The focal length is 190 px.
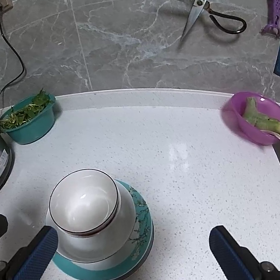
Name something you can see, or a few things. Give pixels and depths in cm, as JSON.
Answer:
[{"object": "teal plate", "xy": [102, 274], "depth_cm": 23.2}, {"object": "purple bowl", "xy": [260, 121], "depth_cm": 46.1}]

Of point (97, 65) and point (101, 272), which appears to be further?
point (97, 65)

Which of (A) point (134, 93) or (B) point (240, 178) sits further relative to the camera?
(A) point (134, 93)

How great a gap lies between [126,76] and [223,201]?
0.433 metres

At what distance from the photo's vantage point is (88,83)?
0.564 metres

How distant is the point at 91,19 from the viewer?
415 mm

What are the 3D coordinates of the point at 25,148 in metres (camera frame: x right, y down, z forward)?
(-0.362, 0.014, 0.507)

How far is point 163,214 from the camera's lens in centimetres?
33.5

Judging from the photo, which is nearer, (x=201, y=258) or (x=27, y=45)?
(x=201, y=258)

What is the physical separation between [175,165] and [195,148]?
82mm

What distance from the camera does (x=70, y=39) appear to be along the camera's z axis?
455 millimetres

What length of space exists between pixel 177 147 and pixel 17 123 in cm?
48.5

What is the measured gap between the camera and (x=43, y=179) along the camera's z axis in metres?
0.416

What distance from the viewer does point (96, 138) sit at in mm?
506

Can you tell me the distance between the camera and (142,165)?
0.427m

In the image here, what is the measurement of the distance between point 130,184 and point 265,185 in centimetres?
33.0

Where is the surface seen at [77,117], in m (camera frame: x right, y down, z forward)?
(-0.204, -0.078, 0.589)

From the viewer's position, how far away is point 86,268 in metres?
0.242
